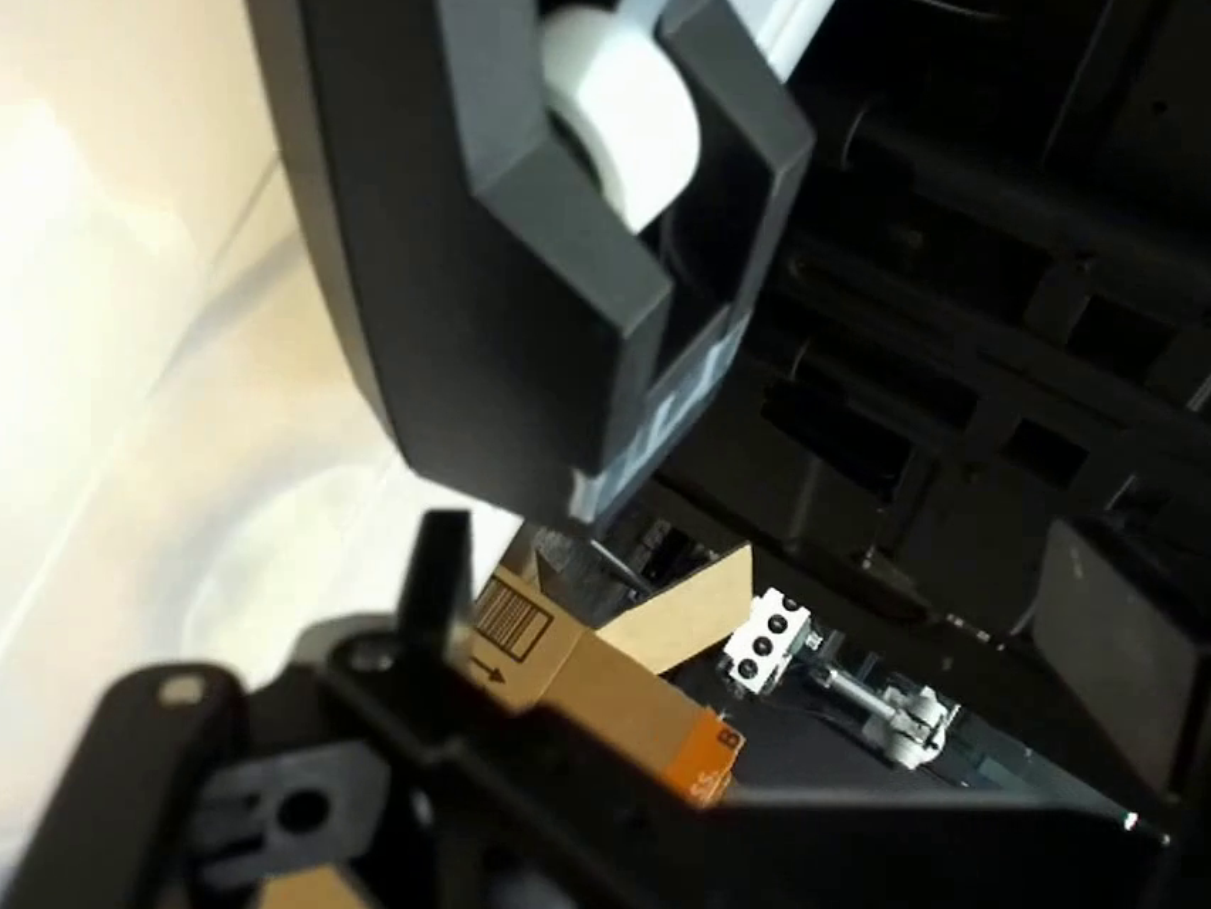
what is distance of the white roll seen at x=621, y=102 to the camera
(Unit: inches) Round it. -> I'd estimate 6 in.
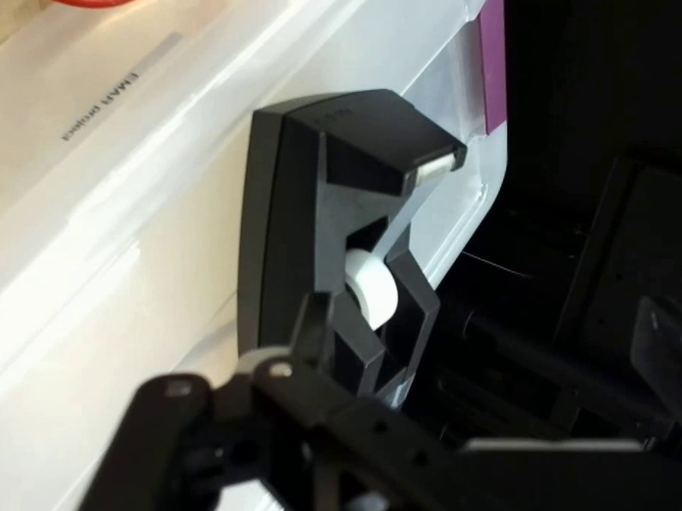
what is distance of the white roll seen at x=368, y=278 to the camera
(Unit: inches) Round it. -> I'd estimate 9 in.
